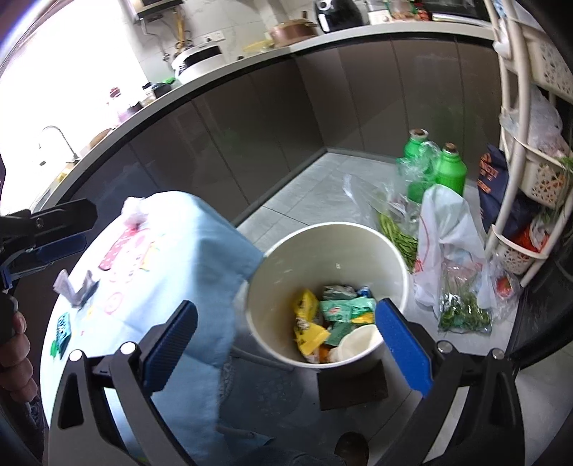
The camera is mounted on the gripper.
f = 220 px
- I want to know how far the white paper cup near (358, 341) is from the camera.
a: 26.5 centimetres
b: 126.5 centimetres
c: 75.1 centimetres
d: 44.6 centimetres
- a
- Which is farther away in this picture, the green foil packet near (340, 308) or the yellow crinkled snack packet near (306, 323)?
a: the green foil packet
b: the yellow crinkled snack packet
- a
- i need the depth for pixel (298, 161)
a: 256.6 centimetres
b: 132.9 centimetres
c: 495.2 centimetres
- b
